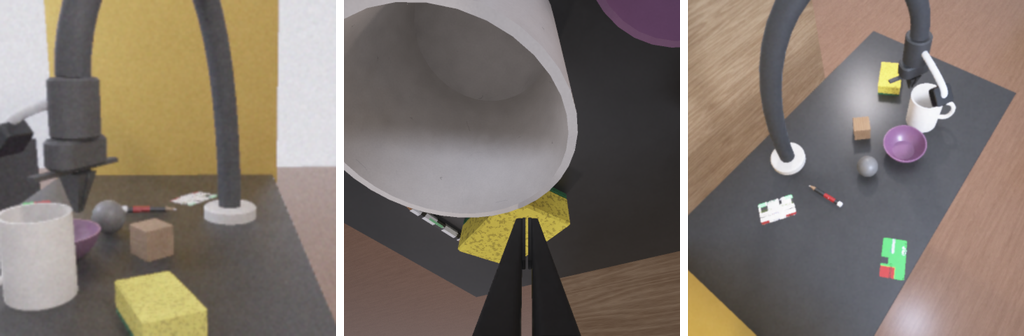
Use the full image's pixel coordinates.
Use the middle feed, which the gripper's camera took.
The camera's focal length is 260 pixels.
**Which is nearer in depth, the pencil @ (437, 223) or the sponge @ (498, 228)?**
the sponge

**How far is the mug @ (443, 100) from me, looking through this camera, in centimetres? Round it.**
approximately 17 cm

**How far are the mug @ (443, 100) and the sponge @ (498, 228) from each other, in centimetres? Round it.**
approximately 12 cm

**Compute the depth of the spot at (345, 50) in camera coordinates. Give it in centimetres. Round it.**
approximately 9 cm

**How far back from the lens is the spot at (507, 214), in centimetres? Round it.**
approximately 22 cm

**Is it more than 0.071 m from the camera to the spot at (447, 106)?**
yes

